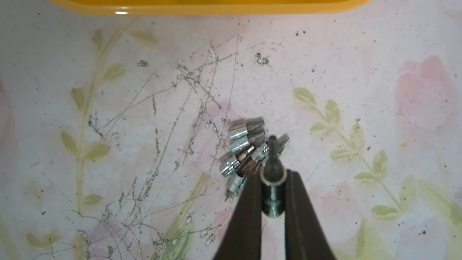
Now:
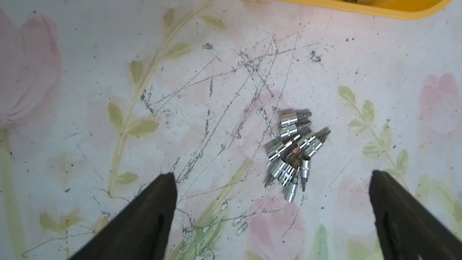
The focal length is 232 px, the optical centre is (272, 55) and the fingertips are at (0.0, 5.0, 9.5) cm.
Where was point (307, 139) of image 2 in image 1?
[261, 151]
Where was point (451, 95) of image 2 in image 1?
[438, 82]
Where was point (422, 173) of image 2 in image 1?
[406, 174]
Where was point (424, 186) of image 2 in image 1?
[410, 188]
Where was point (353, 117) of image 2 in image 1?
[315, 120]
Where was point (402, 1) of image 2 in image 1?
out of view
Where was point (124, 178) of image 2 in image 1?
[90, 199]
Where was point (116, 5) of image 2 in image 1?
[44, 34]
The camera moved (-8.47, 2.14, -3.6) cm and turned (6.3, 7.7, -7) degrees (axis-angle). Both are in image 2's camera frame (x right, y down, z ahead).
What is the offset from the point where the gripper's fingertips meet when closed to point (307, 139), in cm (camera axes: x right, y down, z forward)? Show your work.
In image 1: (261, 151)
Lens distortion: small
Corrected for the turn = (261, 151) rotated by (-6.3, -7.7, 7) degrees = (214, 180)
Shift in x = 214 - 307 = -93 px
Pixels from centre = 214 - 272 = -58 px
Depth = (focal length * move right - pixels from centre * move ahead) / shift = (232 * (-8.47) - (-58) * (-3.6)) / (-93) = (-1965.04 - 208.8) / (-93) = -2173.84 / (-93) = 23.4 cm
Right of the camera: about 3.5 cm
Down from the camera: about 7.9 cm
Offset = (right, down, depth) - fingertips = (3.5, 7.9, 23.4) - (0.0, 5.0, 9.5) = (3.5, 2.9, 13.9) cm
Between the fingers? no
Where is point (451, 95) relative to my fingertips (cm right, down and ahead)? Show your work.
In image 1: (438, 82)
Lens distortion: small
Corrected for the turn = (438, 82) rotated by (-6.3, -7.7, 7) degrees = (392, 122)
Shift in x = 392 - 451 = -59 px
Pixels from centre = 392 - 272 = 120 px
Depth = (focal length * move right - pixels from centre * move ahead) / shift = (232 * (-8.47) - 120 * (-3.6)) / (-59) = (-1965.04 - (-432)) / (-59) = -1533.04 / (-59) = 26.0 cm
Right of the camera: about 20.0 cm
Down from the camera: about 4.2 cm
Offset = (right, down, depth) - fingertips = (20.0, 4.2, 26.0) - (0.0, 5.0, 9.5) = (20.0, -0.8, 16.5) cm
Between the fingers? no
